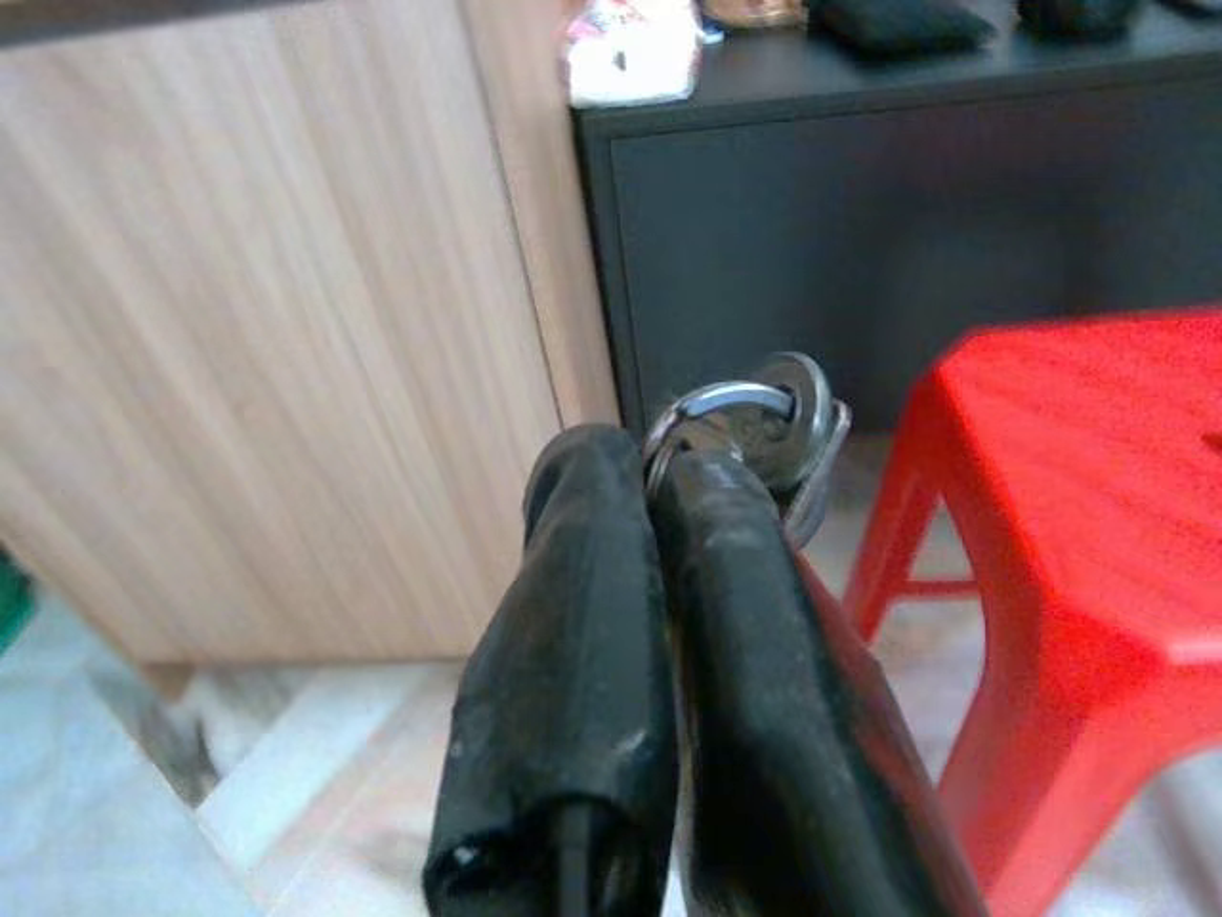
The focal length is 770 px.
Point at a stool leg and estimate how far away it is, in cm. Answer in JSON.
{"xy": [905, 501], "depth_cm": 59.2}
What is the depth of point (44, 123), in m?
0.453
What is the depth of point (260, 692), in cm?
91.3
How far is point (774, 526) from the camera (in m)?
0.074
